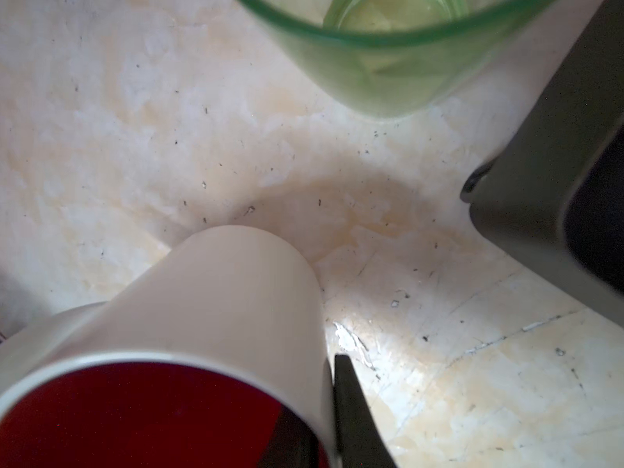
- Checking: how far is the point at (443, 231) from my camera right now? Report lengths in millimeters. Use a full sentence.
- The distance from the camera to the point at (443, 231) is 123 mm.
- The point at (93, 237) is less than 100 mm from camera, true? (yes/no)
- No.
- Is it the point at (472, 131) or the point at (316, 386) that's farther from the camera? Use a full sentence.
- Of the pair the point at (472, 131) and the point at (316, 386), the one farther out is the point at (472, 131).
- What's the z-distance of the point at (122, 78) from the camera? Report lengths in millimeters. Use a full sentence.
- The photo places the point at (122, 78) at a depth of 157 mm.
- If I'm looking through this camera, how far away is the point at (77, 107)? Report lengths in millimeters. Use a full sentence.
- The distance between the camera and the point at (77, 107) comes out to 169 mm.
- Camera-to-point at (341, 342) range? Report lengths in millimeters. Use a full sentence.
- The photo places the point at (341, 342) at a depth of 144 mm.
